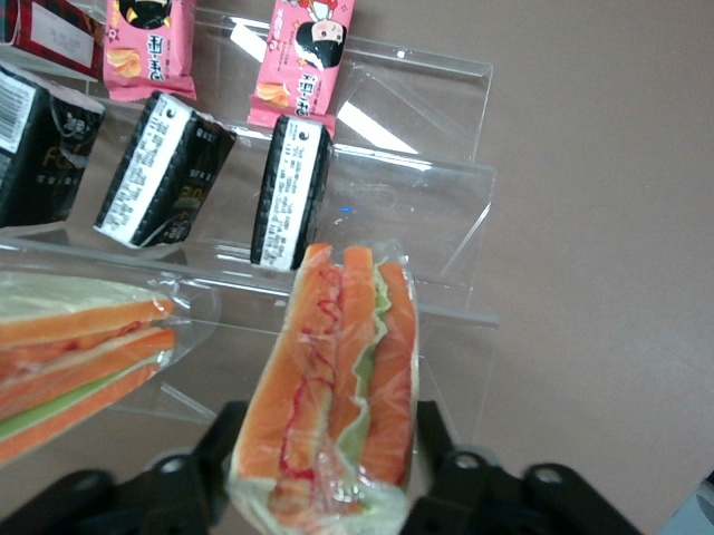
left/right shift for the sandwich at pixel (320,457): left by 0.001 m
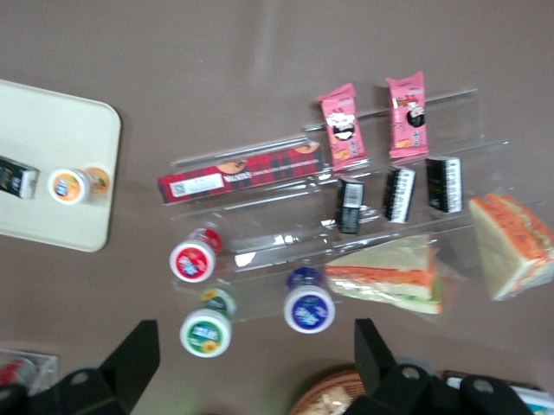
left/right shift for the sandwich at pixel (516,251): right by 0.266 m
